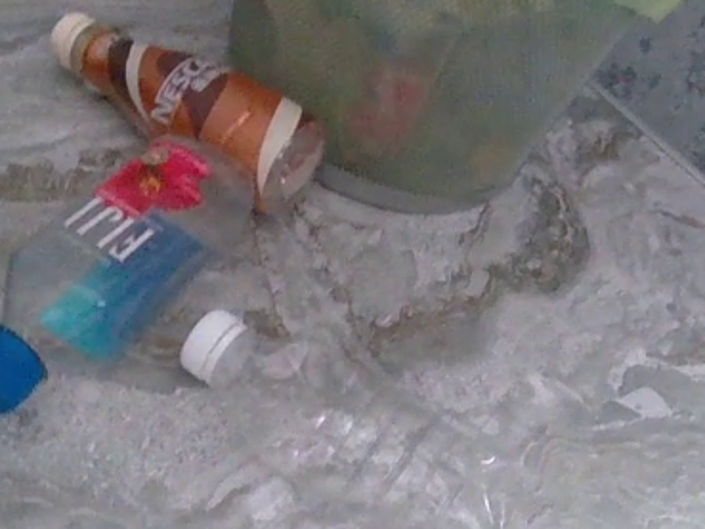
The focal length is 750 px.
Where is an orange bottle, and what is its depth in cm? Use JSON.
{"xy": [170, 90], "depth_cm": 38.1}
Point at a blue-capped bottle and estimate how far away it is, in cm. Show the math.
Position in the image: (98, 275)
Opposite edges: (46, 226), (148, 329)
Size in pixels = sqrt((148 - 46)^2 + (329 - 226)^2) = 145 px
True size: about 6.4 cm
Distance from the camera = focal length * true size / size in pixels = 750 * 6.4 / 145 = 33.1 cm
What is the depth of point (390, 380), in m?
0.383
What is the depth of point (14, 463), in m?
0.303
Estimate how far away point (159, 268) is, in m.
0.324
